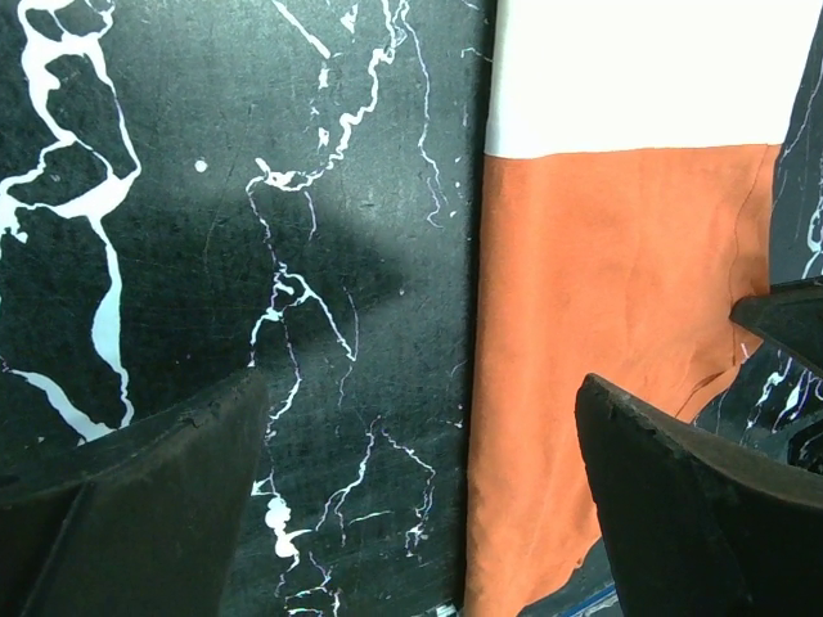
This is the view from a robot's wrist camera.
Query: The rust-orange cloth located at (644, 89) on the left side of the tool? Yes or no?
Result: no
Query: The rust-orange cloth — how far ahead of the fingertips along the approach axis? [inches]
Result: approximately 4.0 inches
